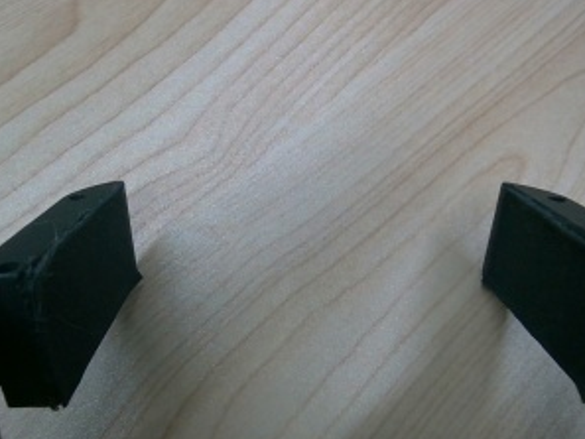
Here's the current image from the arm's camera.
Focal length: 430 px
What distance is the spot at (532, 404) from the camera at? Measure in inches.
Maybe 3.7 in.
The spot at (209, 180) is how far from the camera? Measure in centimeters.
Roughly 11.2 cm from the viewpoint.
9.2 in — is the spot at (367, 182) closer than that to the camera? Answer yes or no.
yes
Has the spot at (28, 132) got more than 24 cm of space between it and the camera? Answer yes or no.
no
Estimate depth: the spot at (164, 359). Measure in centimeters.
Depth: 9.5 cm.
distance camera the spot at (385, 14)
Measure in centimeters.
Roughly 13.5 cm from the viewpoint.
